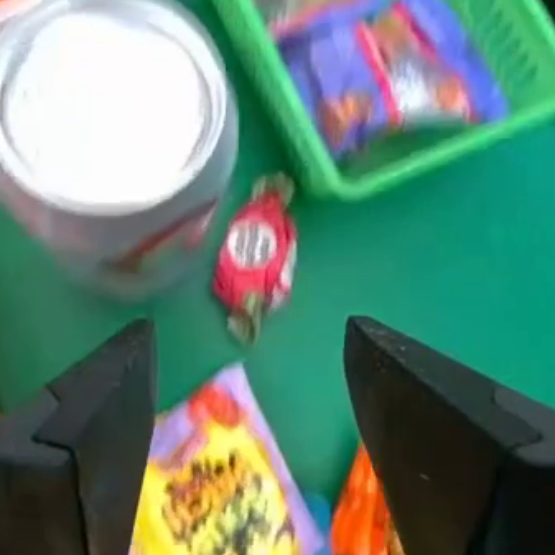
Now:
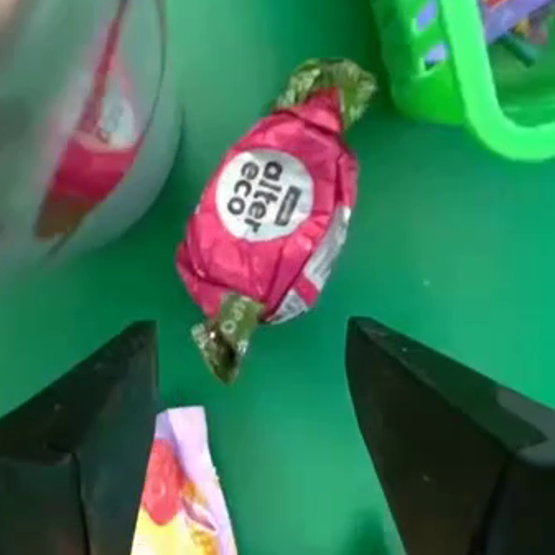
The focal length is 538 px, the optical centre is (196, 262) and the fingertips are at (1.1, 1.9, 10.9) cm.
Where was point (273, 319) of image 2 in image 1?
[270, 306]
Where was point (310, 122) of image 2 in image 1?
[266, 204]
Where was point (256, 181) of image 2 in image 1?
[246, 238]
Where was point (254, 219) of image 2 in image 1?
[249, 256]
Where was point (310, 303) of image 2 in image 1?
[286, 295]
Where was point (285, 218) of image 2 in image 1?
[264, 253]
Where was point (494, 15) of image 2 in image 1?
[336, 144]
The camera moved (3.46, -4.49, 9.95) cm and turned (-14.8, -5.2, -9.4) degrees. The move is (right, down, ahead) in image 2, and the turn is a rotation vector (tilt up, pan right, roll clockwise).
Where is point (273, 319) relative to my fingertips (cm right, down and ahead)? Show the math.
Same point in image 1: (270, 306)
Lens distortion: small
With the camera's turn undone = (270, 306) rotated by (14.8, 5.2, 9.4) degrees = (325, 182)
Shift in y = 182 - 319 = -137 px
Pixels from centre = 182 - 262 = -80 px
Depth = (focal length × move down - pixels from centre × move ahead) / shift = (538 × (-4.49) - (-80) × 9.95) / (-137) = (-2415.62 - (-796)) / (-137) = -1619.62 / (-137) = 11.8 cm
Right of the camera = (x - centre x) × depth / focal length = (273 - 196) × 11.8 / 538 = 1.7 cm
Down from the camera = (y - centre y) × depth / focal length = (319 - 262) × 11.8 / 538 = 1.3 cm
Offset = (right, down, depth) - fingertips = (1.7, 1.3, 11.8) - (1.1, 1.9, 10.9) = (0.6, -0.6, 0.9) cm
Between the fingers? maybe
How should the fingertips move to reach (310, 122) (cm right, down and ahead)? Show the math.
Same point in image 1: (266, 204)
Lens distortion: small
With the camera's turn undone = (266, 204) rotated by (14.8, 5.2, 9.4) degrees = (344, 72)
Shift in y = 72 - 122 = -50 px
Pixels from centre = 72 - 262 = -190 px
Depth = (focal length × move down - pixels from centre × move ahead) / shift = (538 × (-4.49) - (-190) × 9.95) / (-50) = (-2415.62 - (-1890.5)) / (-50) = -525.12 / (-50) = 10.5 cm
Right of the camera = (x - centre x) × depth / focal length = (310 - 196) × 10.5 / 538 = 2.2 cm
Down from the camera = (y - centre y) × depth / focal length = (122 - 262) × 10.5 / 538 = -2.7 cm
Offset = (right, down, depth) - fingertips = (2.2, -2.7, 10.5) - (1.1, 1.9, 10.9) = (1.1, -4.6, -0.4) cm
Between the fingers? no
